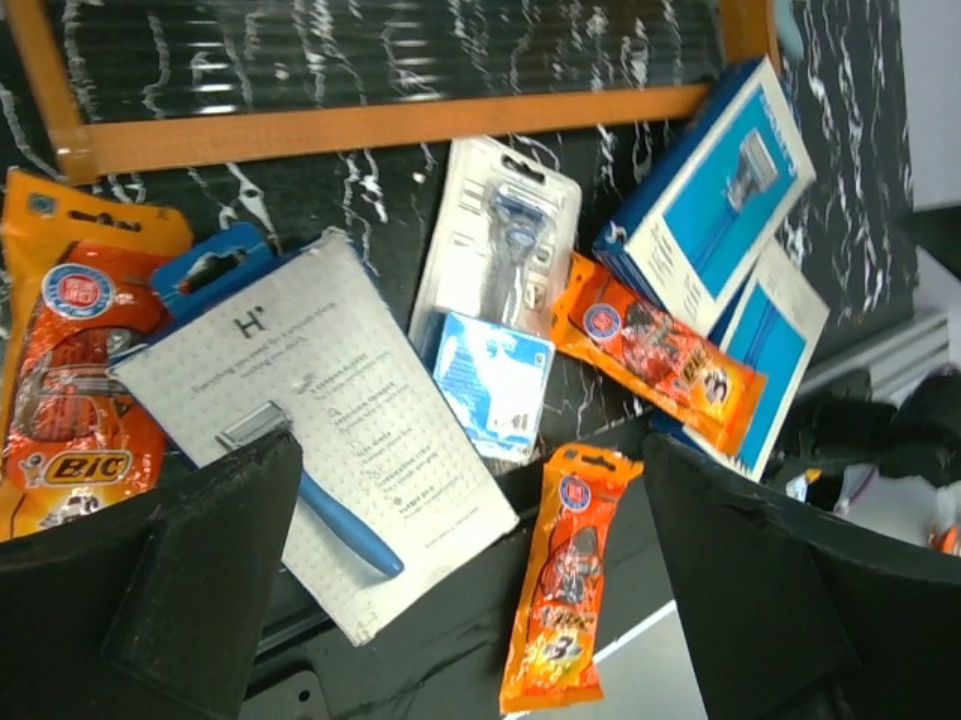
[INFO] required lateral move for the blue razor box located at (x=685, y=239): right
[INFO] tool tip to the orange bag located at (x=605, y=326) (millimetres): 266
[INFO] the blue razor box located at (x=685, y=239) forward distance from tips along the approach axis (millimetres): 255
